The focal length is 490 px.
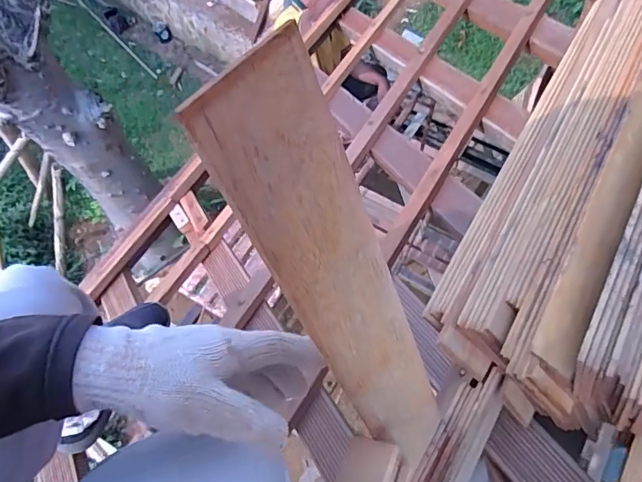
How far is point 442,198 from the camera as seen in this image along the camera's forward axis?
861mm

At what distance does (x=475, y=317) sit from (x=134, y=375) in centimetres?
33.6

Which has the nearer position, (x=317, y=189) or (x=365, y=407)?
(x=317, y=189)

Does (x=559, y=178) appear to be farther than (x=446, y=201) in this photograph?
No

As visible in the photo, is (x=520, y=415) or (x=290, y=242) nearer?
(x=290, y=242)

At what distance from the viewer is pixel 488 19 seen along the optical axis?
1338 mm

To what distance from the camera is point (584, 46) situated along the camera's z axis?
0.701 meters

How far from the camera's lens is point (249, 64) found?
212mm

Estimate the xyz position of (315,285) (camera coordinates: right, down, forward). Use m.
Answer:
(-0.003, 0.026, 0.290)

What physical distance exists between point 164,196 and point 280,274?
3.215ft

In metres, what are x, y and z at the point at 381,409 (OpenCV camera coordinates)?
(0.050, 0.139, 0.404)

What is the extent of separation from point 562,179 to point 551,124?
0.100 m

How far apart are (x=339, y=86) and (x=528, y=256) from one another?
0.861 metres

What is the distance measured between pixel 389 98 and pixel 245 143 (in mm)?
916

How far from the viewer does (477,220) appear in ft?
1.963

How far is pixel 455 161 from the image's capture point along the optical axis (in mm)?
882

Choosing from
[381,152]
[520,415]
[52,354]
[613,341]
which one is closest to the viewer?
[52,354]

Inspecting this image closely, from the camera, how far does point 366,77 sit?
2.521 meters

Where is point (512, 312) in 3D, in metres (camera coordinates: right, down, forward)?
(0.196, 0.074, 0.499)

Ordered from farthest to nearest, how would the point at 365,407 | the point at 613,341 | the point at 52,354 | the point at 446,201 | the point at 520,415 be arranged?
the point at 446,201
the point at 520,415
the point at 613,341
the point at 365,407
the point at 52,354

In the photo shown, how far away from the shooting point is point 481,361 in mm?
536

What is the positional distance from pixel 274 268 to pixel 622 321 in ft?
1.138

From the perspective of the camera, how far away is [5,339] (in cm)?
32.8
